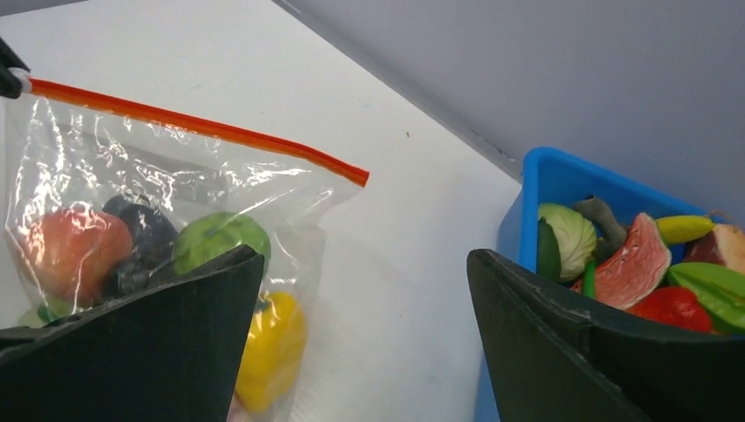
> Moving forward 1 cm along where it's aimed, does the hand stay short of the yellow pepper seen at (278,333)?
Yes.
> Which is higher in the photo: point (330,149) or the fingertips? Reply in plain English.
Point (330,149) is higher in the photo.
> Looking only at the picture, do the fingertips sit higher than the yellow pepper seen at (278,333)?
Yes.
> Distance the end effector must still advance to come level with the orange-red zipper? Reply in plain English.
That'd be 15.4 cm.
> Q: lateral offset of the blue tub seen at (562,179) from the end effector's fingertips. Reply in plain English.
Probably 24.5 cm to the right.
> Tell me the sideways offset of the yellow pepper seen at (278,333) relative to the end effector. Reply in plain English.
From here, 7.0 cm to the left.
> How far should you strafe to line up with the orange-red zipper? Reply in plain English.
About 21.4 cm to the left, I think.
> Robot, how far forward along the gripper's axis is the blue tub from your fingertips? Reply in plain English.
25.3 cm from the fingertips.
